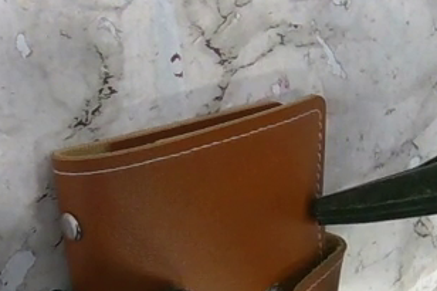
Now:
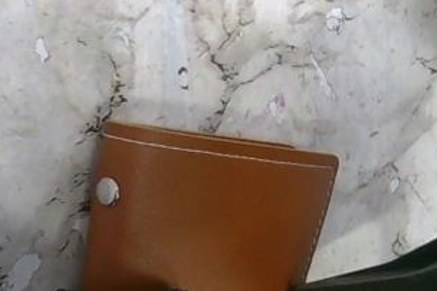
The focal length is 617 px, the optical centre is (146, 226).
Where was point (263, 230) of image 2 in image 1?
[264, 219]
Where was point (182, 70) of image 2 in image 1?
[175, 57]
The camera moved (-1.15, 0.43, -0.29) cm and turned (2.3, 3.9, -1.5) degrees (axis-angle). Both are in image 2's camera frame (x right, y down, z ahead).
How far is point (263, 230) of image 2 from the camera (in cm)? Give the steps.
In image 1: (264, 219)
Lens distortion: small
With the camera's turn undone = (264, 219) rotated by (-2.3, -3.9, 1.5) degrees = (221, 246)
Disparity in x = 221 − 263 = -42 px
Pixels from centre = 221 − 146 = 75 px
Depth = (focal length × move right − pixels from centre × move ahead) / disparity = (617 × (-1.15) − 75 × (-0.29)) / (-42) = (-709.55 − (-21.75)) / (-42) = -687.8 / (-42) = 16.4 cm
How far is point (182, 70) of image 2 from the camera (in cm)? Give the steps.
In image 1: (175, 57)
Lens distortion: small
With the camera's turn undone = (175, 57) rotated by (-2.3, -3.9, 1.5) degrees = (137, 84)
Disparity in x = 137 − 182 = -45 px
Pixels from centre = 137 − 146 = -9 px
Depth = (focal length × move right − pixels from centre × move ahead) / disparity = (617 × (-1.15) − (-9) × (-0.29)) / (-45) = (-709.55 − 2.61) / (-45) = -712.16 / (-45) = 15.8 cm
